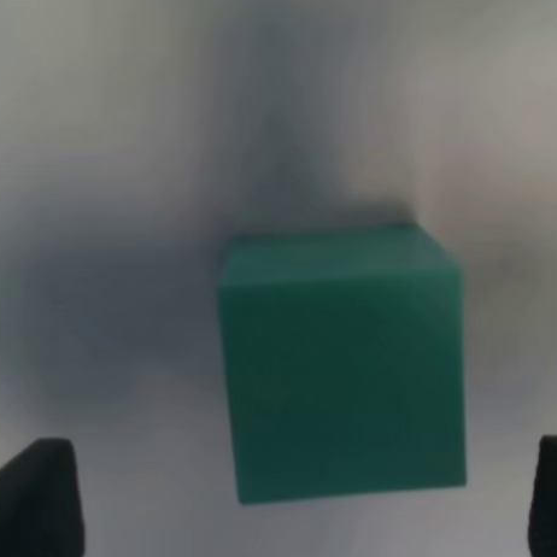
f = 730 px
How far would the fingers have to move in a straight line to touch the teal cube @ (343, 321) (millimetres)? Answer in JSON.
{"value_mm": 25}
